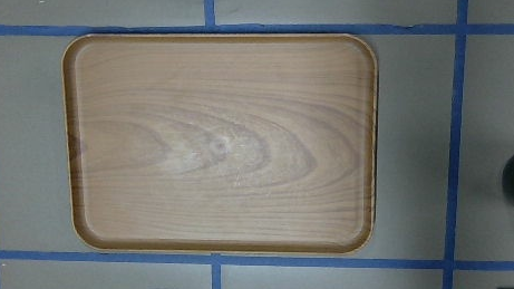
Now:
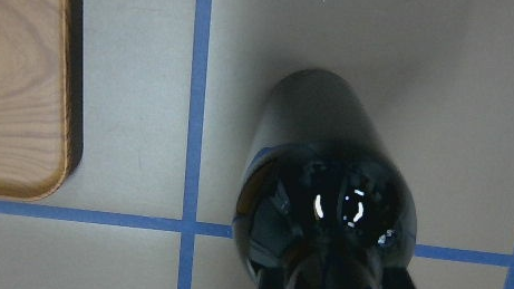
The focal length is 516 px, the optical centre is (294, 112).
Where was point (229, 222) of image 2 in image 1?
[477, 258]
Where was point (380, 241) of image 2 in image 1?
out of view
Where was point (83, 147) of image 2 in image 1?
[375, 215]
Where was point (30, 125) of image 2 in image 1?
[342, 203]
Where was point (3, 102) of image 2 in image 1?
[325, 189]
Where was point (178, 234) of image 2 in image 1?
[441, 271]
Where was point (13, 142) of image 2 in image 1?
[330, 215]
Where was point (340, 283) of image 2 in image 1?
out of view
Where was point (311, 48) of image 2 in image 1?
out of view
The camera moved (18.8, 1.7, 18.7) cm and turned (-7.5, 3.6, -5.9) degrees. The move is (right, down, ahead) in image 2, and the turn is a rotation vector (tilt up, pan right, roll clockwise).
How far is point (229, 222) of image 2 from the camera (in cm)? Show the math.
Match in image 1: (477, 258)
Lens distortion: small
With the camera's turn undone = (477, 258) rotated by (7.5, -3.6, 5.9) degrees = (425, 201)
Shift in x = 425 − 229 = 196 px
Pixels from centre = 425 − 294 = 131 px
Depth = (focal length × move right − pixels from centre × move ahead) ÷ shift = (516 × 18.8 − 131 × 18.7) ÷ 196 = (9700.8 − 2449.7) ÷ 196 = 7251.1 ÷ 196 = 37.0 cm
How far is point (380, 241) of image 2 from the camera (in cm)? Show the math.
Match in image 1: out of view, so can't triangulate
Estimated depth ≈ 18.3 cm
